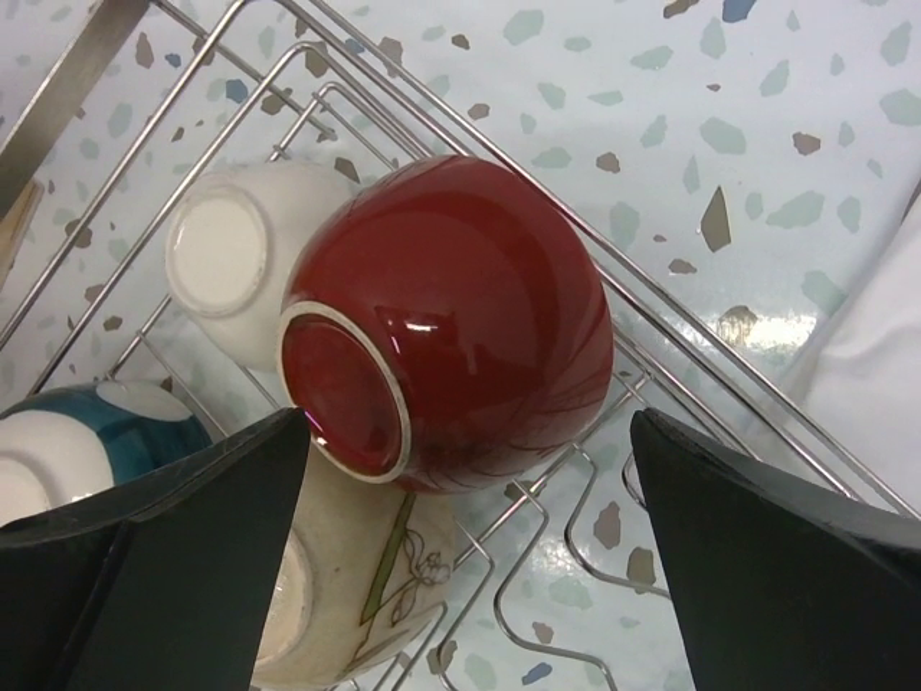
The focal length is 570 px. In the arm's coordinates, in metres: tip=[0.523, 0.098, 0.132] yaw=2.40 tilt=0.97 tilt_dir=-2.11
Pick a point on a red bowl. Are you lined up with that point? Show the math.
Red bowl: at (446, 339)
Where the gripper would land if it went straight down: (473, 421)
Gap right in the picture ≈ -0.004 m
Gap up in the picture ≈ 0.022 m
Picture right, in the arm's axes = (cos(yaw), sin(yaw)) = (cos(2.40), sin(2.40)) = (-0.737, 0.675)
Picture up, in the arm's axes = (-sin(yaw), cos(yaw)) = (-0.675, -0.737)
Move = gap right × picture right + gap up × picture up = -0.004 × (-0.737, 0.675) + 0.022 × (-0.675, -0.737) = (-0.012, -0.019) m
Goal = tip + move = (0.523, 0.098) + (-0.012, -0.019) = (0.511, 0.079) m
Length of the move = √((-0.012)² + (-0.019)²) = 0.022 m
Lined up (within 0.02 m)? 0.022 ≥ 0.02, so no
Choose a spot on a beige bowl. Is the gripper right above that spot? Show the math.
Beige bowl: at (369, 553)
Where the gripper would land if it went straight down: (473, 421)
Gap right in the picture ≈ -0.046 m
Gap up in the picture ≈ -0.048 m
Picture right, in the arm's axes = (cos(yaw), sin(yaw)) = (cos(2.40), sin(2.40)) = (-0.737, 0.675)
Picture up, in the arm's axes = (-sin(yaw), cos(yaw)) = (-0.675, -0.737)
Move = gap right × picture right + gap up × picture up = -0.046 × (-0.737, 0.675) + (-0.048) × (-0.675, -0.737) = (0.066, 0.004) m
Goal = tip + move = (0.523, 0.098) + (0.066, 0.004) = (0.589, 0.102) m
Length of the move = √(0.066² + 0.004²) = 0.066 m
Lined up (within 0.02 m)? 0.066 ≥ 0.02, so no
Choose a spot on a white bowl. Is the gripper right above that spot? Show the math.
White bowl: at (245, 222)
Where the gripper would land if it went straight down: (473, 421)
Gap right in the picture ≈ -0.104 m
Gap up in the picture ≈ 0.075 m
Picture right, in the arm's axes = (cos(yaw), sin(yaw)) = (cos(2.40), sin(2.40)) = (-0.737, 0.675)
Picture up, in the arm's axes = (-sin(yaw), cos(yaw)) = (-0.675, -0.737)
Move = gap right × picture right + gap up × picture up = -0.104 × (-0.737, 0.675) + 0.075 × (-0.675, -0.737) = (0.026, -0.125) m
Goal = tip + move = (0.523, 0.098) + (0.026, -0.125) = (0.549, -0.027) m
Length of the move = √(0.026² + (-0.125)²) = 0.128 m
Lined up (within 0.02 m)? 0.128 ≥ 0.02, so no
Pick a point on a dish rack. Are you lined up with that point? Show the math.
Dish rack: at (677, 366)
Where the gripper would land if it went straight down: (473, 421)
Gap right in the picture ≈ 0.061 m
Gap up in the picture ≈ 0.019 m
Picture right, in the arm's axes = (cos(yaw), sin(yaw)) = (cos(2.40), sin(2.40)) = (-0.737, 0.675)
Picture up, in the arm's axes = (-sin(yaw), cos(yaw)) = (-0.675, -0.737)
Move = gap right × picture right + gap up × picture up = 0.061 × (-0.737, 0.675) + 0.019 × (-0.675, -0.737) = (-0.058, 0.027) m
Goal = tip + move = (0.523, 0.098) + (-0.058, 0.027) = (0.465, 0.125) m
Length of the move = √((-0.058)² + 0.027²) = 0.064 m
Lined up (within 0.02 m)? 0.064 ≥ 0.02, so no
